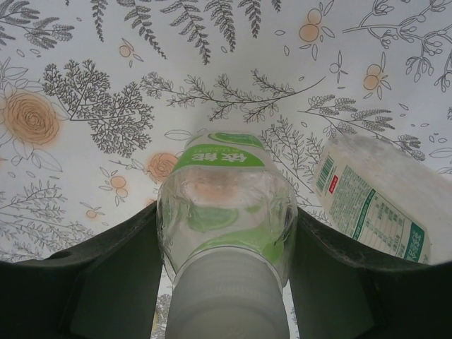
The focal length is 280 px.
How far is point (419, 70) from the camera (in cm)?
19.5
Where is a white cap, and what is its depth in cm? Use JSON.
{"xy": [228, 296], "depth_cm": 8.0}
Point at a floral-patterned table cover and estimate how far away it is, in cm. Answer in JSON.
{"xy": [110, 81], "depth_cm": 19.7}
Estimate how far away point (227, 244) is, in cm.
10.3
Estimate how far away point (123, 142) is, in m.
0.22
